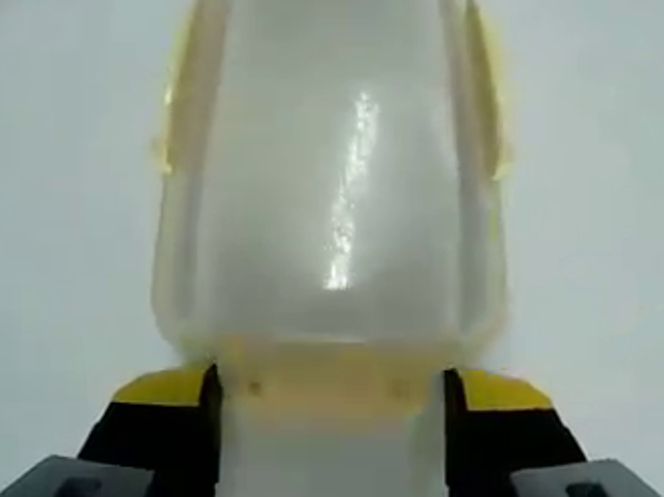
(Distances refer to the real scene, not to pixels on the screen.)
Input: Estimate the distance that separates pixel (411, 268) and pixel (298, 188).
Output: 0.044 metres.
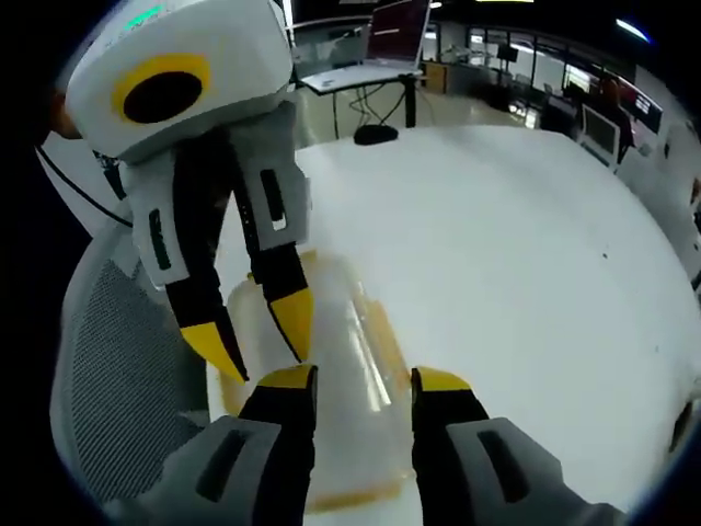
Input: Estimate the distance that separates pixel (507, 160) and pixel (504, 304).
Output: 0.364 metres.
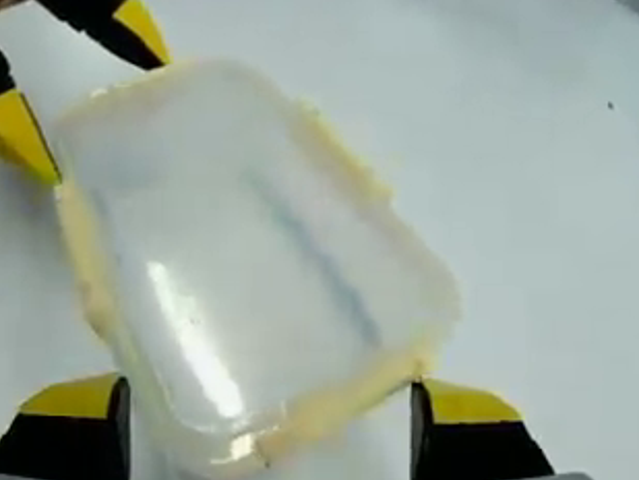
Input: Estimate the distance that separates pixel (534, 402) and pixel (627, 218).
Output: 0.181 metres.
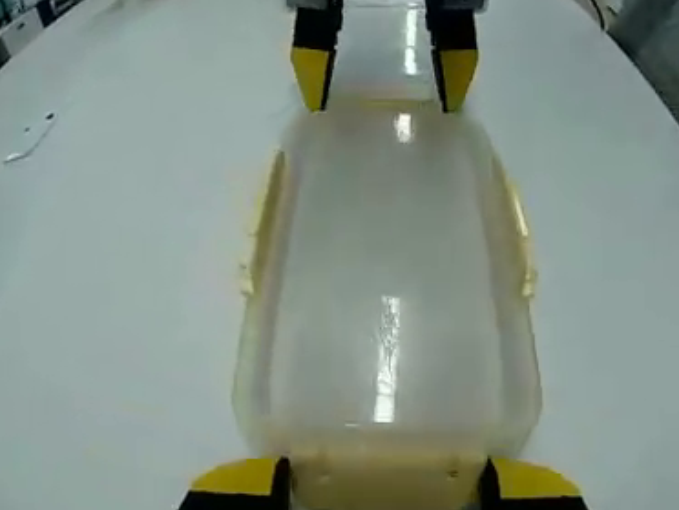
Input: Estimate the distance that separates pixel (577, 79) and pixel (179, 395).
Output: 0.337 metres.
